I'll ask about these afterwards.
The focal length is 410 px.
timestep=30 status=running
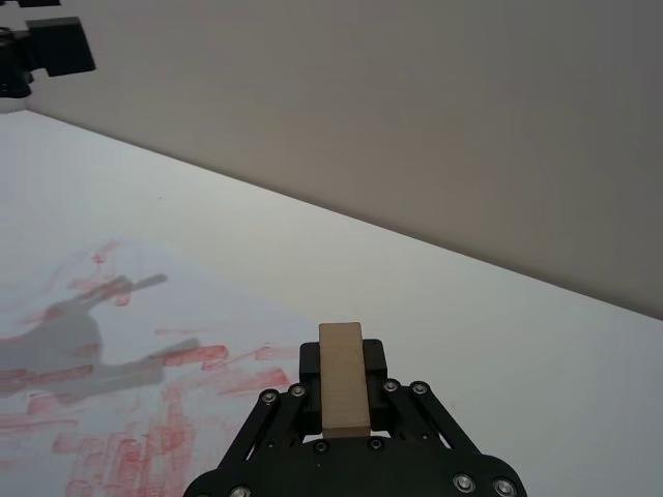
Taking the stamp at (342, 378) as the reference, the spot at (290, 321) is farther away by 6.3 in.
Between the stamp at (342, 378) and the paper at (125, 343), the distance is 7.7 in.
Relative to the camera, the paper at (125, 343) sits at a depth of 11.0 in.
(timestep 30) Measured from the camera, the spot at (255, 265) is 14.2 in away.
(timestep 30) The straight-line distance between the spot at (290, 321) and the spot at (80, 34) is 8.4 in.
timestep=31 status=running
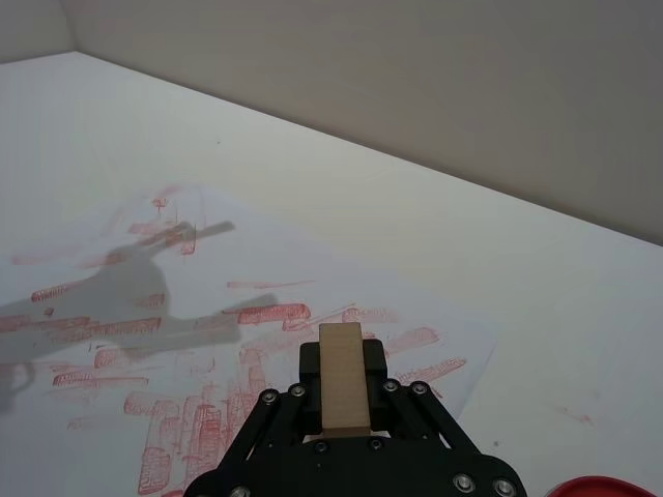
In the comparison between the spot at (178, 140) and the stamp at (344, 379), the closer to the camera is the stamp at (344, 379).
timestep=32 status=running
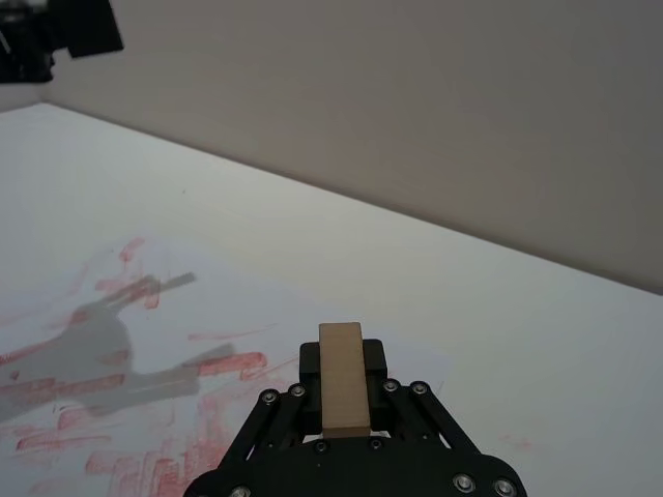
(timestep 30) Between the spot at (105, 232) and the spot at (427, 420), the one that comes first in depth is the spot at (427, 420).
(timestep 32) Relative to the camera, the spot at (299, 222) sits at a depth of 15.2 in.
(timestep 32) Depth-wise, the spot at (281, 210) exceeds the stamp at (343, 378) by 10.1 in.
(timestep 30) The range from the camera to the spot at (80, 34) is 6.4 in.
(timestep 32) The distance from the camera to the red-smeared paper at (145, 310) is 11.4 in.
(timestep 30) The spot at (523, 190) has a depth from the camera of 13.1 in.
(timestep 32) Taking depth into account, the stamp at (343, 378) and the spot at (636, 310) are 10.3 in apart.
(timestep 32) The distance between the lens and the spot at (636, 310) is 11.5 in.
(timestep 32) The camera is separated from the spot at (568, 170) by 12.0 in.
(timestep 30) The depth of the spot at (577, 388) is 10.5 in.
